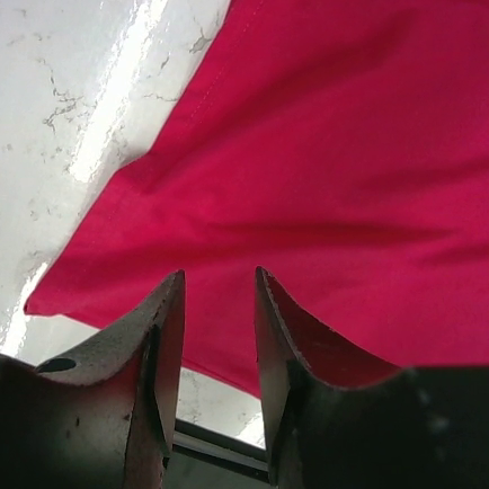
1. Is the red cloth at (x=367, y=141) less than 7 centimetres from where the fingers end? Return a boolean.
False
